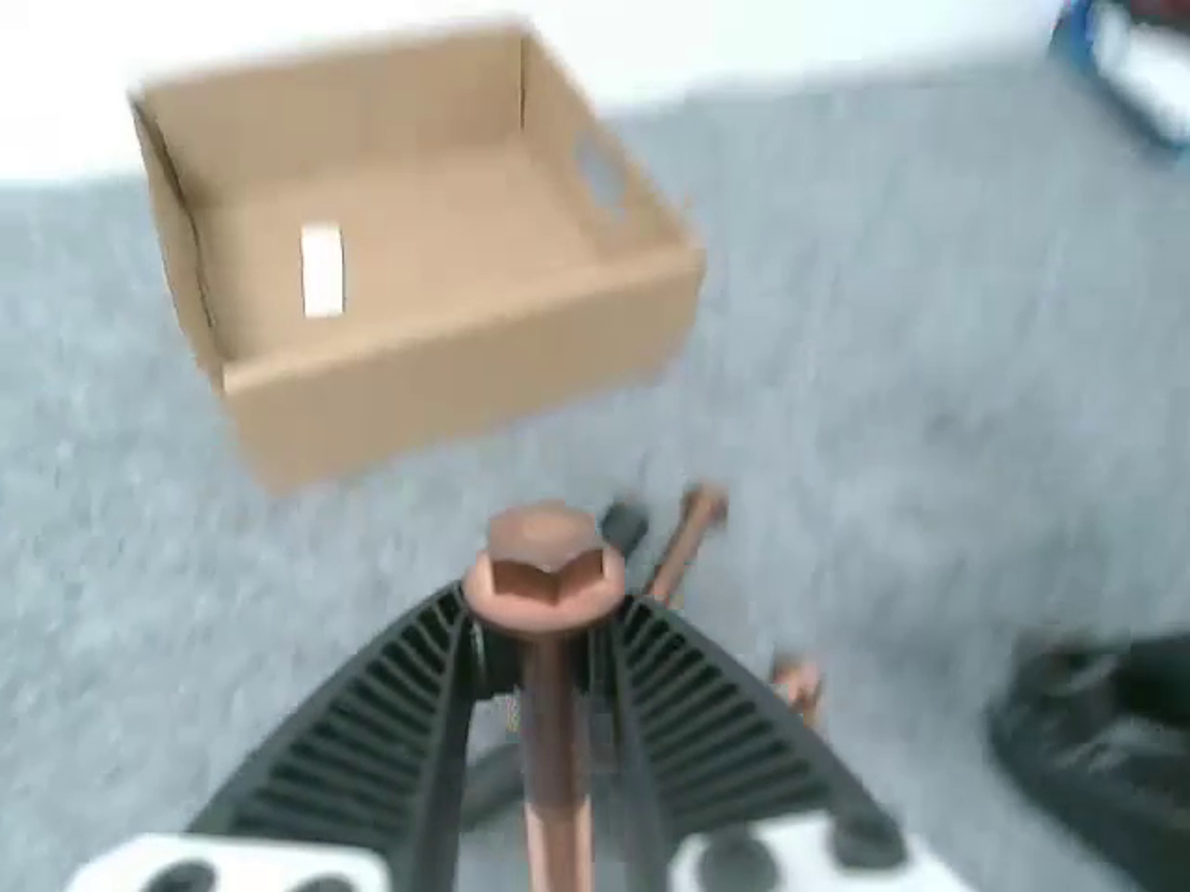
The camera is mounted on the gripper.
<question>Based on the photo, is the cardboard box at (493, 270) narrow enough to grip with fingers that open to 40 cm?
A: No B: Yes</question>
<answer>B</answer>
<question>So in this shot, is the cardboard box at (493, 270) right or left of the copper bolt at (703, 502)?
A: left B: right</question>
<answer>A</answer>
<question>To be placed on the cardboard box at (493, 270), does the copper bolt have to go down or up in the frame?
A: down B: up</question>
<answer>B</answer>
